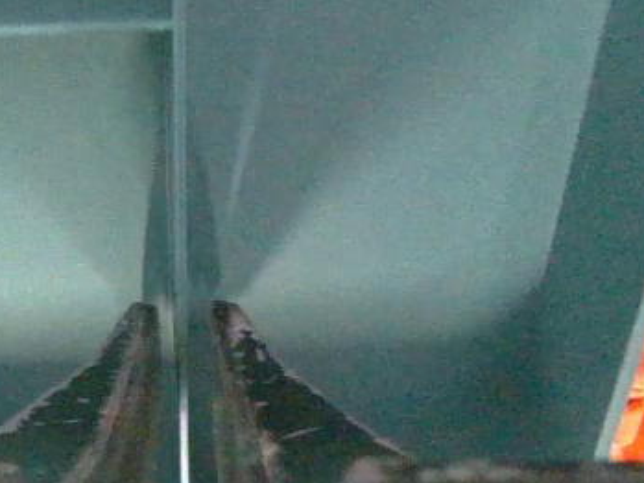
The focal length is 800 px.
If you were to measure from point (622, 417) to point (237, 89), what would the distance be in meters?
0.101

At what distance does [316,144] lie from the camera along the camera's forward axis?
13.9cm

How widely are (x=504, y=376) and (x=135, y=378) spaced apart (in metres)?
0.093

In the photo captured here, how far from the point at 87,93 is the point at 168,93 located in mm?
15

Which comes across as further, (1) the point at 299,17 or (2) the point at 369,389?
(2) the point at 369,389

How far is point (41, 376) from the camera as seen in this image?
0.507ft

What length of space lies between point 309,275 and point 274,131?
0.097 ft

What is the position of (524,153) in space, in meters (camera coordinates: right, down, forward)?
(0.036, -0.016, 0.152)

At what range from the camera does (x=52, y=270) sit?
144 millimetres

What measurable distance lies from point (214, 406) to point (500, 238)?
6.3 cm

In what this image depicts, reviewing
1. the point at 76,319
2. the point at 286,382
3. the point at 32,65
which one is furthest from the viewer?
the point at 76,319

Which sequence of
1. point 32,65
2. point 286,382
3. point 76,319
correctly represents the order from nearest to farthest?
point 286,382, point 32,65, point 76,319

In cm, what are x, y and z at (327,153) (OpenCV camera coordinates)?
(0.0, -1.5, 14.0)

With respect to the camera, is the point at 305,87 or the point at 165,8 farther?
the point at 305,87

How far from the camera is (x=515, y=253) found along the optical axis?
6.36 inches

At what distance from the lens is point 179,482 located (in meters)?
0.152

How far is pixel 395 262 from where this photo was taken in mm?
155

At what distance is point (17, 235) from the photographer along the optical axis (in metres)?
0.139

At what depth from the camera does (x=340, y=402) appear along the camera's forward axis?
0.540 feet

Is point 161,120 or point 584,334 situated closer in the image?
point 161,120

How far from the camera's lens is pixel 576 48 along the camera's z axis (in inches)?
5.68

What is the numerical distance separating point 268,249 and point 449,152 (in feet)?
0.121

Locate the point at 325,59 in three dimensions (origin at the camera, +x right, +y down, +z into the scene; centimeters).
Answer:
(0.0, -3.0, 13.3)
